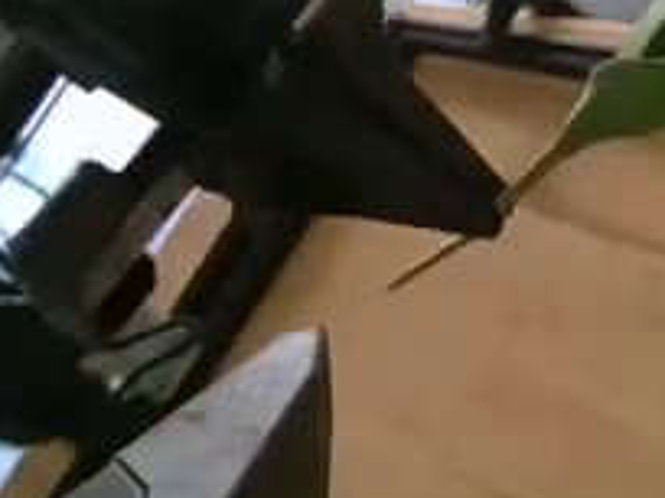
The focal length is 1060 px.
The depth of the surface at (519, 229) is 25.7 in.
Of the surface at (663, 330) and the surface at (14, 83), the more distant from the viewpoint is the surface at (14, 83).
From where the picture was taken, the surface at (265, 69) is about 11.7 in away.
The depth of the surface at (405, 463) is 24.6 in.
